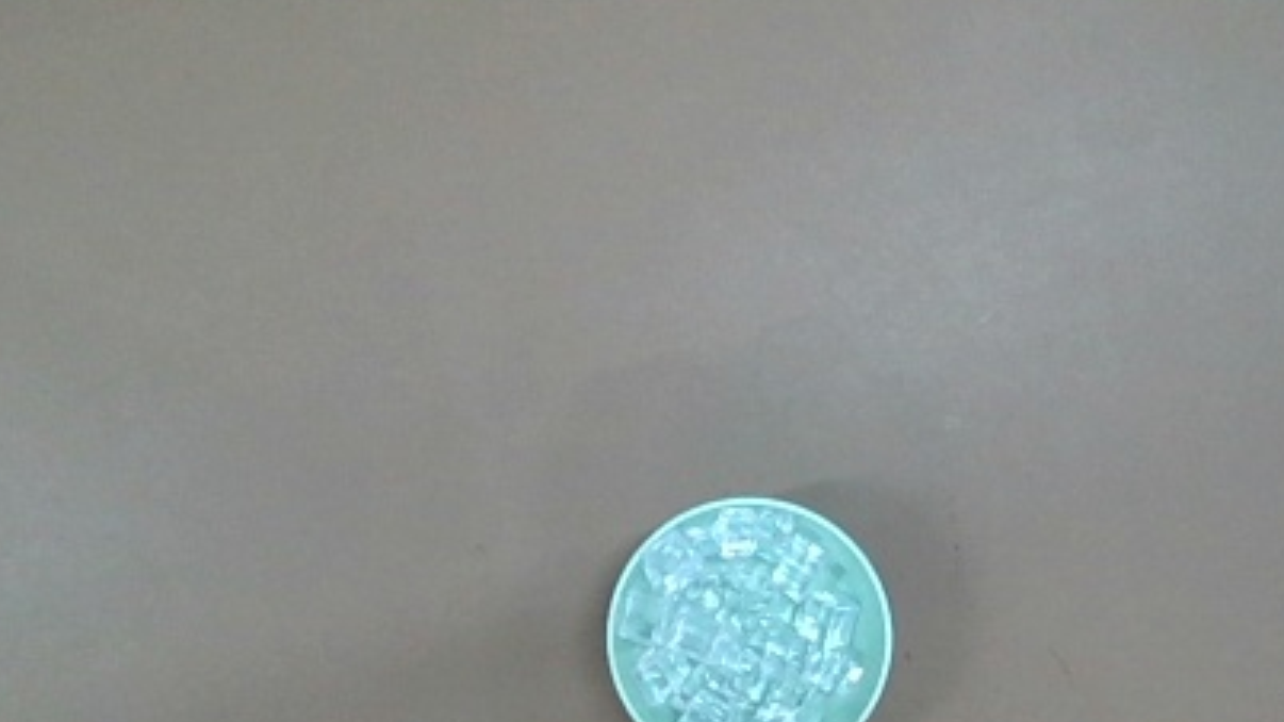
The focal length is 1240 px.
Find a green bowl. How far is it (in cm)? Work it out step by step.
Position in the image: (848, 707)
Opposite edges: (608, 637), (892, 637)
Apparent size = 892 - 608 = 284 px
Real size ≈ 13.5 cm
Depth = focal length * real size / apparent size = 1240 * 13.5 / 284 = 58.9 cm
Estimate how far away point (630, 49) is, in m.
0.611
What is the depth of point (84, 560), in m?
0.639
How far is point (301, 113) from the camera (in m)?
0.617
